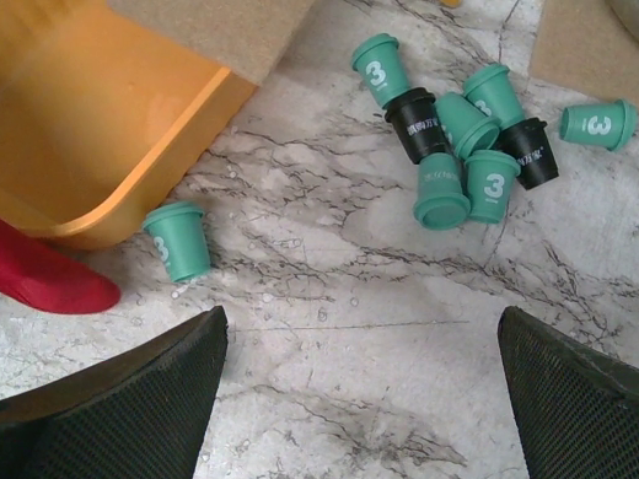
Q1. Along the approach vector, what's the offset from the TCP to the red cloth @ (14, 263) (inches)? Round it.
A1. The red cloth @ (14, 263): 2 in.

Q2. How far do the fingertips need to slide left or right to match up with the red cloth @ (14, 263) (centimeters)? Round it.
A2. Probably 15 cm left.

